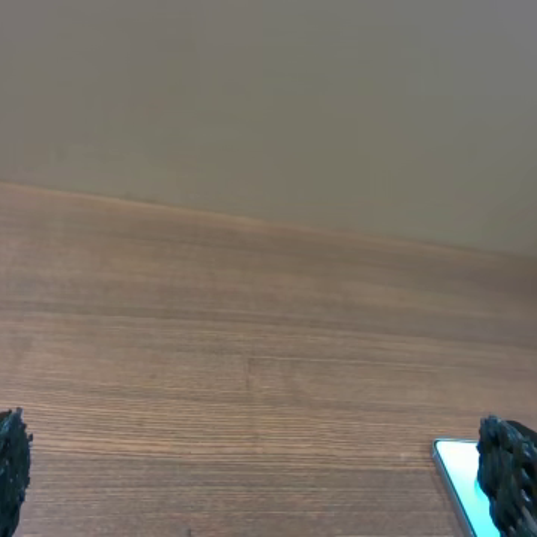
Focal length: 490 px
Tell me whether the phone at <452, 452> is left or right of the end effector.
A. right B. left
A.
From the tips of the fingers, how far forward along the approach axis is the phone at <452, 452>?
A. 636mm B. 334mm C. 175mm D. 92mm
C.
